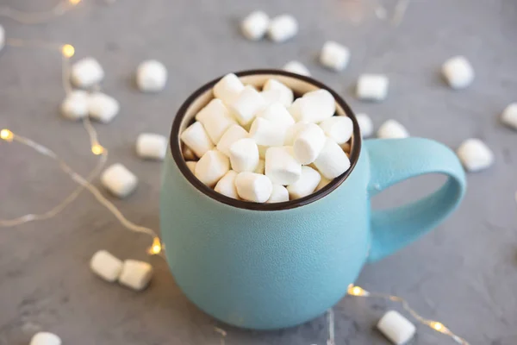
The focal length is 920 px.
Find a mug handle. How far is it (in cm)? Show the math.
Pixel: (401, 169)
Endpoints: (388, 254), (427, 139)
Apparent span = √((427 - 388)² + (254 - 139)²) = 121 px
Physical span ≈ 5.2 cm
Distance = focal length × physical span / apparent span = 920 × 5.2 / 121 = 39.5 cm
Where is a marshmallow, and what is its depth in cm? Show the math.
Pixel: (314, 106)
Endpoints: (289, 112), (334, 101)
Apparent span = √((334 - 289)² + (112 - 101)²) = 46 px
Physical span ≈ 1.9 cm
Distance = focal length × physical span / apparent span = 920 × 1.9 / 46 = 38.0 cm
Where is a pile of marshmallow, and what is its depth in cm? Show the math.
Pixel: (267, 141)
Endpoints: (181, 138), (348, 143)
Apparent span = √((348 - 181)² + (143 - 138)²) = 167 px
Physical span ≈ 6.6 cm
Distance = focal length × physical span / apparent span = 920 × 6.6 / 167 = 36.4 cm
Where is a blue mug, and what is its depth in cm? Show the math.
Pixel: (300, 230)
Endpoints: (168, 259), (463, 176)
Apparent span = √((463 - 168)² + (259 - 176)²) = 306 px
Physical span ≈ 12.5 cm
Distance = focal length × physical span / apparent span = 920 × 12.5 / 306 = 37.6 cm
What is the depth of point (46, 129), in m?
0.502
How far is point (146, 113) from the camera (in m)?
0.514
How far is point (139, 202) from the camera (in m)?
0.475
